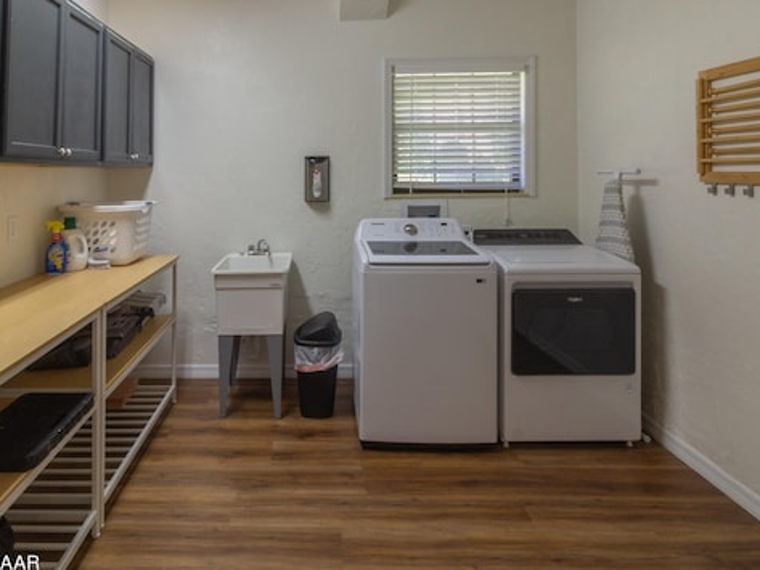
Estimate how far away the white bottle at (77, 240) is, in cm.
256.8
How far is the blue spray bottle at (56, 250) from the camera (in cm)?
250.4
